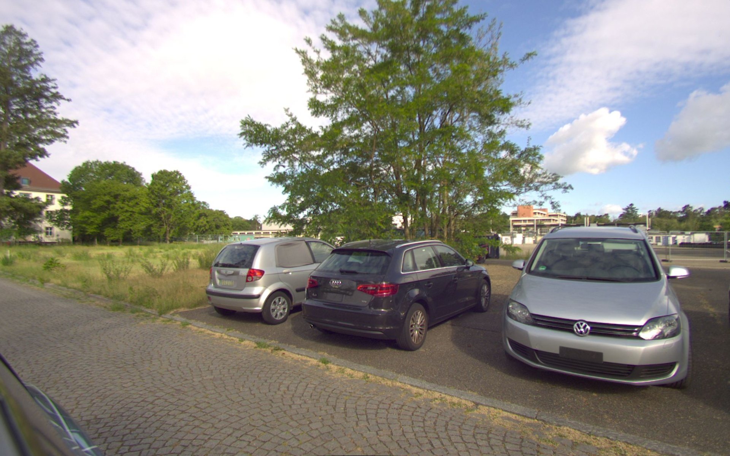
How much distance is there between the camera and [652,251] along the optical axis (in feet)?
16.6

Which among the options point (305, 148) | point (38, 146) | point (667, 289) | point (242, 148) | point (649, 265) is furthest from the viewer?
point (38, 146)

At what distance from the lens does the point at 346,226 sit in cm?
1162

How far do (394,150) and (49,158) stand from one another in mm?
61077

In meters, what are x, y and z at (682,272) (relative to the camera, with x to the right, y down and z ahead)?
(3.59, 0.49, 4.21)

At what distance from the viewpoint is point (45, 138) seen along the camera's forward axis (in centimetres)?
5054

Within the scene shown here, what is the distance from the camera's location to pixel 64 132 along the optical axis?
52240 millimetres

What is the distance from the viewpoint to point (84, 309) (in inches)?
338

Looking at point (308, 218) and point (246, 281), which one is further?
point (308, 218)

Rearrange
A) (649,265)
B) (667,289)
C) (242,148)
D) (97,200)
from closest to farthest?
(667,289) < (649,265) < (242,148) < (97,200)

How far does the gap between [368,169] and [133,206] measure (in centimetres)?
6073

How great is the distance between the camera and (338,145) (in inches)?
417

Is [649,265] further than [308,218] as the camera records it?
No

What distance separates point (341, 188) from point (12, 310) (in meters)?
7.88

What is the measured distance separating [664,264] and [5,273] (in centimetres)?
2384

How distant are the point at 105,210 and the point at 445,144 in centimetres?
6907

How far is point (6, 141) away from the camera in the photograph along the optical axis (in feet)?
163

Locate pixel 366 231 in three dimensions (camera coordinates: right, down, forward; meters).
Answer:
(0.22, 0.13, 11.70)

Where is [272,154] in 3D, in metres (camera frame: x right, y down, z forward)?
(-2.63, -2.12, 11.45)

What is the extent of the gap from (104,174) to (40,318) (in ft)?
278

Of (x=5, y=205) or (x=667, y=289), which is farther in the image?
(x=5, y=205)

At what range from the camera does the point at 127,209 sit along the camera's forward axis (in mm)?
61714

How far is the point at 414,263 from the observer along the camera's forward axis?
5352mm
